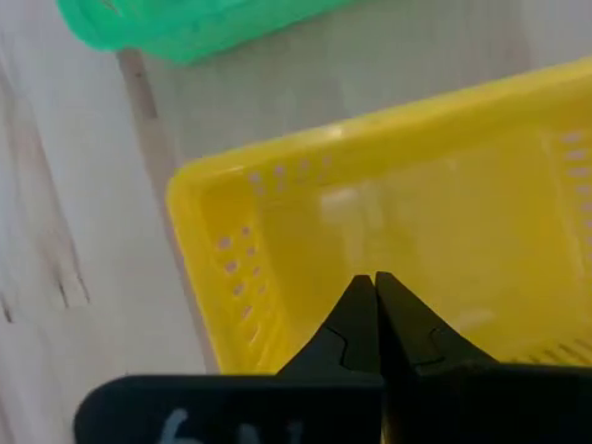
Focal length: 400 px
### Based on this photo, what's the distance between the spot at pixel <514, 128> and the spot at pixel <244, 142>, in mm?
129

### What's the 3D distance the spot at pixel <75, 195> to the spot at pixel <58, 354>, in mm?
79

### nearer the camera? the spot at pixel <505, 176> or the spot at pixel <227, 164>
spot at pixel <227, 164>

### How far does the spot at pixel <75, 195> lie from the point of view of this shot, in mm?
200

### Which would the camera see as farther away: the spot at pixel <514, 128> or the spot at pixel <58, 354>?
spot at pixel <58, 354>

